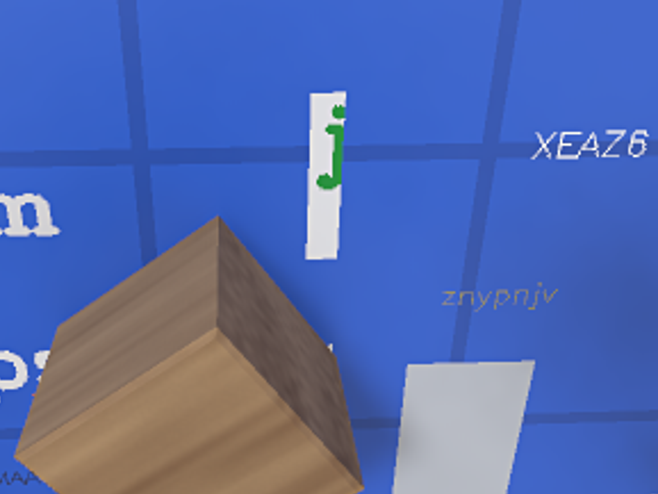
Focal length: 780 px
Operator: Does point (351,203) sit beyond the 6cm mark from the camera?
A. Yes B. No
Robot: A
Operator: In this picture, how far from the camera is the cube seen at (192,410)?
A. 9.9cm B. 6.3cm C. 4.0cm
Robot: A
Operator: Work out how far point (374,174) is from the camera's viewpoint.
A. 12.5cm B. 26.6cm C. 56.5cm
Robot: A
